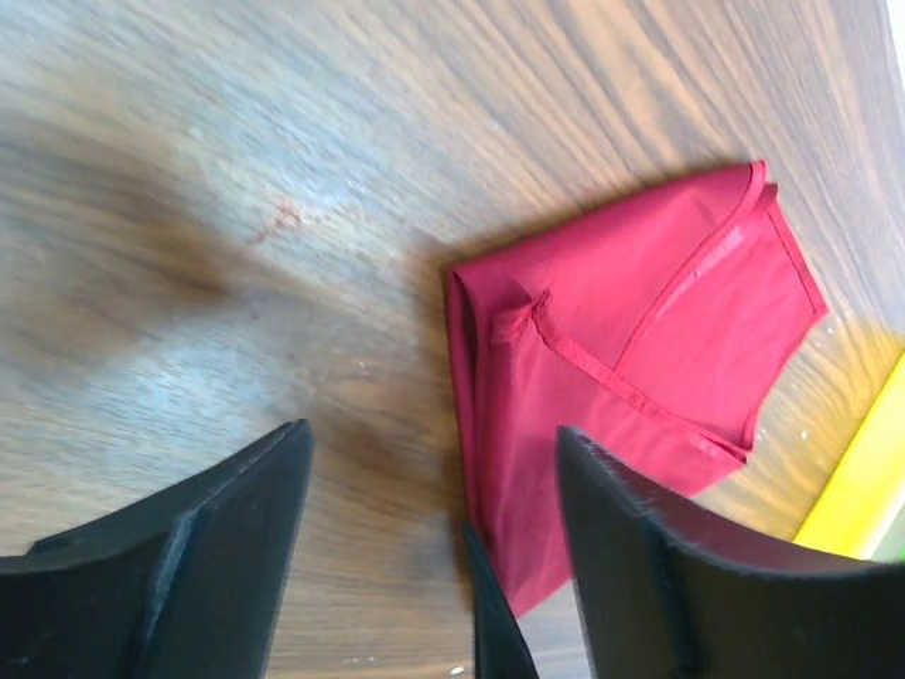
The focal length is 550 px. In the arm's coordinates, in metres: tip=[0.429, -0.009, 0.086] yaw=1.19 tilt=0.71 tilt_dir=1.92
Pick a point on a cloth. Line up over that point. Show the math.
Cloth: pixel (642, 326)
Going straight down, the gripper lands at: (334, 347)
Gap right in the picture ≈ 0.171 m
Gap up in the picture ≈ -0.024 m (measured parallel to the ground, though from here the point appears above the landing spot)
Picture right, in the arm's axes = (cos(yaw), sin(yaw)) = (cos(1.19), sin(1.19)) = (0.372, 0.928)
Picture up, in the arm's axes = (-sin(yaw), cos(yaw)) = (-0.928, 0.372)
Move = gap right · picture right + gap up · picture up = 0.171 · (0.372, 0.928) + (-0.024) · (-0.928, 0.372) = (0.086, 0.150) m
New position = tip + move = (0.429, -0.009) + (0.086, 0.150) = (0.515, 0.141) m
Distance to move = √(0.086² + 0.150²) = 0.173 m
Lined up already (within 0.02 m)? 0.173 ≥ 0.02, so no
